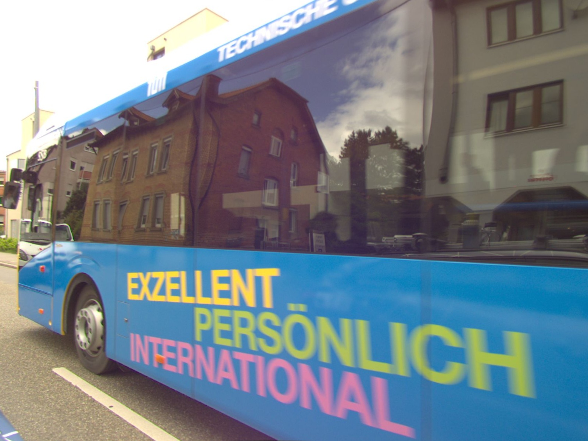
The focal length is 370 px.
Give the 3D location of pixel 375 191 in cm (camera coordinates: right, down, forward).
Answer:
(38, -13, 175)

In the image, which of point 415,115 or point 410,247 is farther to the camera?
point 415,115

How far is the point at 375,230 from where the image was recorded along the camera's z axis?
4.18 m

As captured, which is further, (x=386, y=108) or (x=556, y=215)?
(x=386, y=108)

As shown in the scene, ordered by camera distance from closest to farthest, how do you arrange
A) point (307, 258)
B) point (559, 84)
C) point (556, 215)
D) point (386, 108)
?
point (556, 215) < point (386, 108) < point (559, 84) < point (307, 258)

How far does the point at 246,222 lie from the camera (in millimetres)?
2261

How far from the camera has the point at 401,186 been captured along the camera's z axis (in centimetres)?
172

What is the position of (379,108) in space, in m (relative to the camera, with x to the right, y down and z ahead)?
(0.61, -0.78, 2.67)

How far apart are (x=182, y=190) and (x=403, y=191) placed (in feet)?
5.50

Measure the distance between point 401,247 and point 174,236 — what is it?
166cm

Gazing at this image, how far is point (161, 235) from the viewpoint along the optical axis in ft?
10.4

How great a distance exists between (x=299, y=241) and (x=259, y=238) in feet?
2.10

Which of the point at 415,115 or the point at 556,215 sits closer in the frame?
the point at 556,215

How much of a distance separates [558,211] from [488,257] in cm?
188

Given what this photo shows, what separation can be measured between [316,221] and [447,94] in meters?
1.27

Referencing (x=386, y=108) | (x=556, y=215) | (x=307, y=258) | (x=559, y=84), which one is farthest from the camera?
(x=307, y=258)

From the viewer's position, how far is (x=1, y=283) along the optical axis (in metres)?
10.1

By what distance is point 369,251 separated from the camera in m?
3.92

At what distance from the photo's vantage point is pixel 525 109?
2.28 metres

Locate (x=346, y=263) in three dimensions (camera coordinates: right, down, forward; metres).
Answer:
(0.63, 0.51, 4.51)

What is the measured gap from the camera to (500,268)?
3.60 meters

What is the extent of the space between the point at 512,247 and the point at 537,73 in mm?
1269

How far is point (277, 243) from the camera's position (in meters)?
4.25
